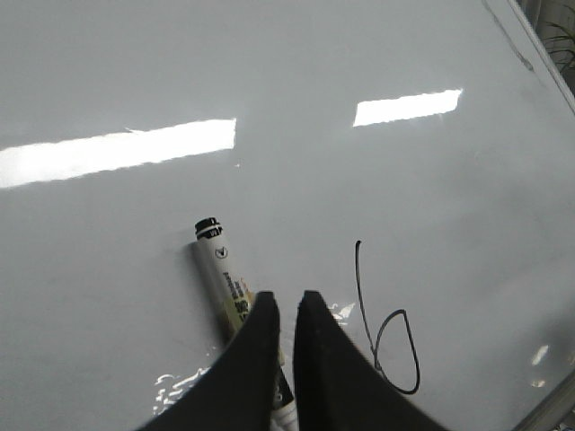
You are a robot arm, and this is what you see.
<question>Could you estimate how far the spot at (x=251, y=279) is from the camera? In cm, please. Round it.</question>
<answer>Estimated at 28 cm.</answer>
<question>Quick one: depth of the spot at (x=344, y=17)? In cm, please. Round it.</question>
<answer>About 40 cm from the camera.</answer>
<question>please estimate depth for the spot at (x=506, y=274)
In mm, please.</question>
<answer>The spot at (x=506, y=274) sits about 418 mm away.</answer>
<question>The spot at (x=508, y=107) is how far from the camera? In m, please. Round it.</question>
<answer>That's 0.52 m.</answer>
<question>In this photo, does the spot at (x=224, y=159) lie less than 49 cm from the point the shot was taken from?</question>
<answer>Yes</answer>
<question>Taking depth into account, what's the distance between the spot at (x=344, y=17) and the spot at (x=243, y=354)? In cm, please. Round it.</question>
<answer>The distance is about 38 cm.</answer>
